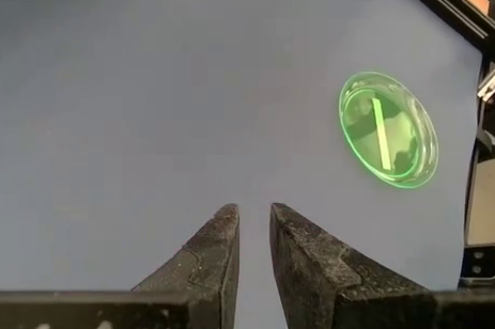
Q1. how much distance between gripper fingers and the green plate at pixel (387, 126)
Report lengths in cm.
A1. Around 37.8 cm

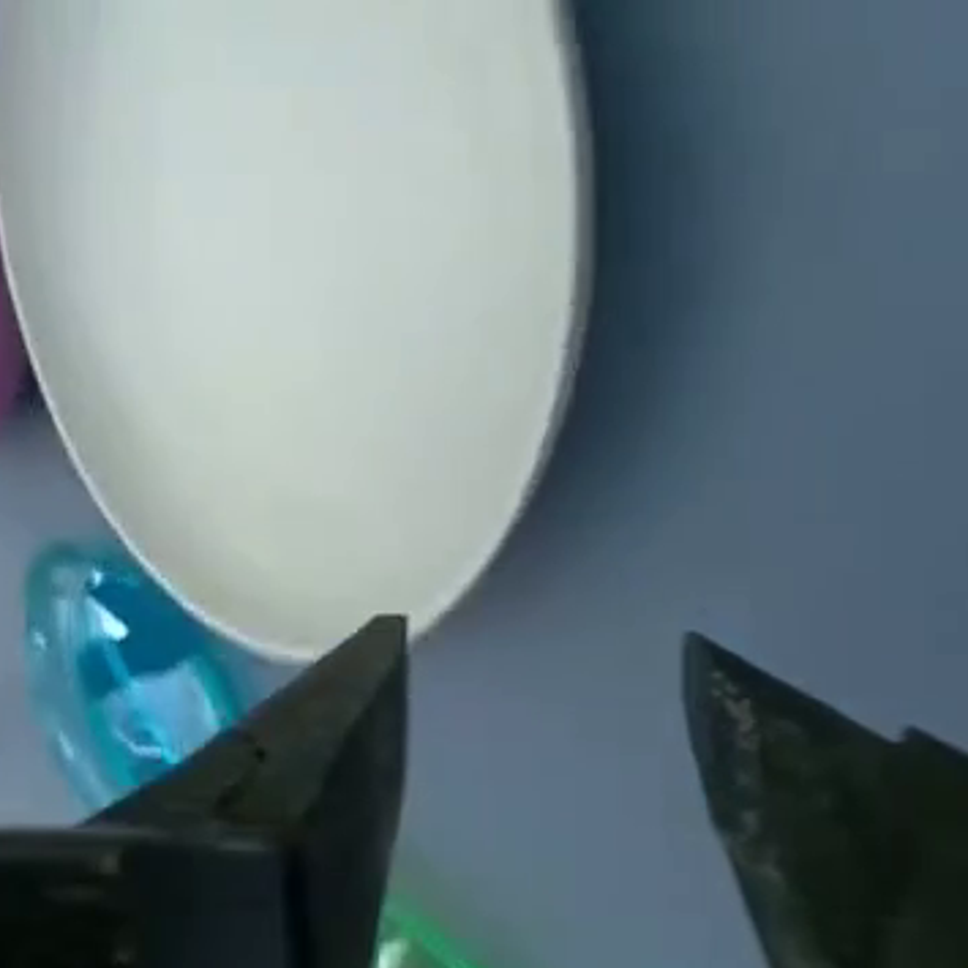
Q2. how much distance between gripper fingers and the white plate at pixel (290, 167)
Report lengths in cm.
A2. Around 13.9 cm

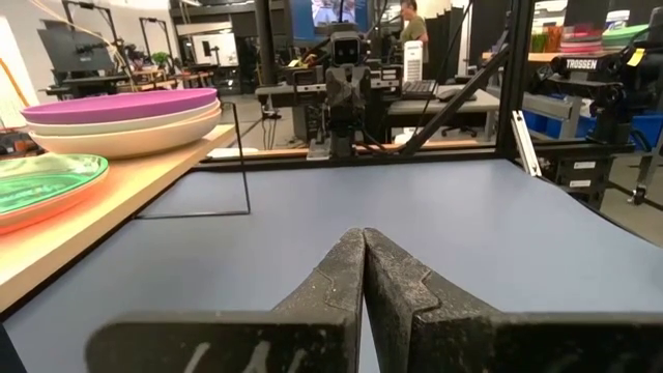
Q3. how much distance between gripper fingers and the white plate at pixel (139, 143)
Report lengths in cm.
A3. Around 29.3 cm

